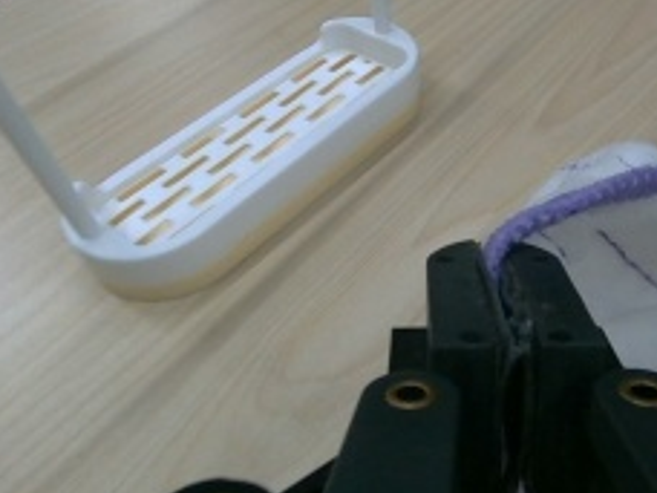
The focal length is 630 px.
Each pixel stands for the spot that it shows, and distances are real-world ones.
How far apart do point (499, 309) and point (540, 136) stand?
0.199m

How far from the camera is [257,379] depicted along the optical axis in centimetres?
21.5

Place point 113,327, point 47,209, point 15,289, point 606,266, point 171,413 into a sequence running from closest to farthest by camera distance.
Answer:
point 606,266
point 171,413
point 113,327
point 15,289
point 47,209

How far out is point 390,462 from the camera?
0.061 metres

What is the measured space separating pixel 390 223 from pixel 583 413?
0.177 meters

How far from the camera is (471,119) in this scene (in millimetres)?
280

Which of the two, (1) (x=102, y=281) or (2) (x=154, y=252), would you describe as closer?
(2) (x=154, y=252)

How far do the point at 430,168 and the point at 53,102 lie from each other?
0.198 m

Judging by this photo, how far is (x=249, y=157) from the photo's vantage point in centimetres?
26.9

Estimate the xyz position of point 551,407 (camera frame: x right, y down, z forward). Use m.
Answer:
(0.028, 0.020, 0.075)

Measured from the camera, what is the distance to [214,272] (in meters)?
0.240

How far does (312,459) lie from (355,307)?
0.056 m

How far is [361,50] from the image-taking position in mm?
301

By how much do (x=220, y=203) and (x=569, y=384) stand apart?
0.177 m

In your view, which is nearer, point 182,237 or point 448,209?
point 182,237

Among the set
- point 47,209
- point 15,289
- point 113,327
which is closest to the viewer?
point 113,327

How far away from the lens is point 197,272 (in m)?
0.235

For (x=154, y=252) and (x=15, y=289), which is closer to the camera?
(x=154, y=252)

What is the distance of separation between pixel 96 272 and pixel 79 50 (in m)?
0.183

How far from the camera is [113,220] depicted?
25.7 centimetres

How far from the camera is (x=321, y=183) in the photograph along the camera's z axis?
0.260 metres

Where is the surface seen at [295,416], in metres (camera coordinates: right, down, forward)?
(-0.010, 0.054, 0.203)

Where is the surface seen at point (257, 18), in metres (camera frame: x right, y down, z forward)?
(-0.038, -0.129, 0.365)
